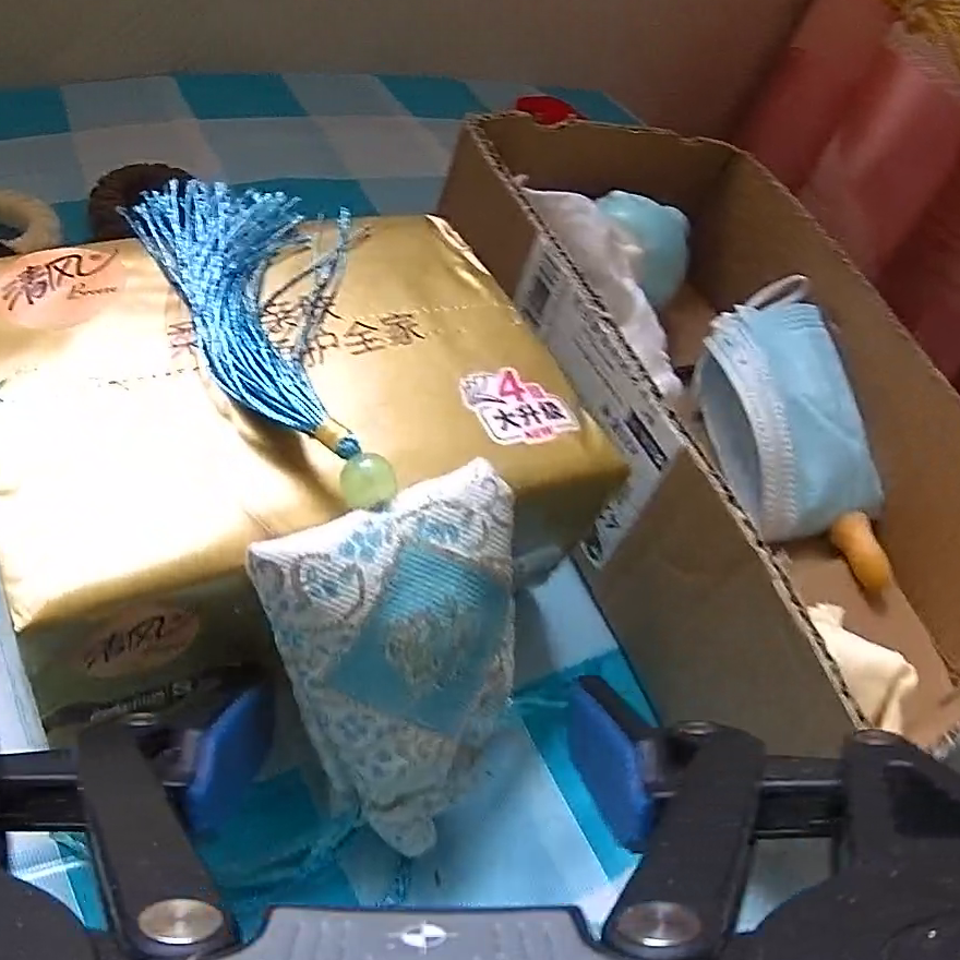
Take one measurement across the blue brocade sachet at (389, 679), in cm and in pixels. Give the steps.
Actual span ≈ 4.2 cm
Edges: (300, 715), (514, 631)
Span in pixels = sqrt((514 - 300)^2 + (715 - 631)^2) = 230 px
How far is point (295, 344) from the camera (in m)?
0.162
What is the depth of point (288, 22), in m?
0.356
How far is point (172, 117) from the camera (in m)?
0.323
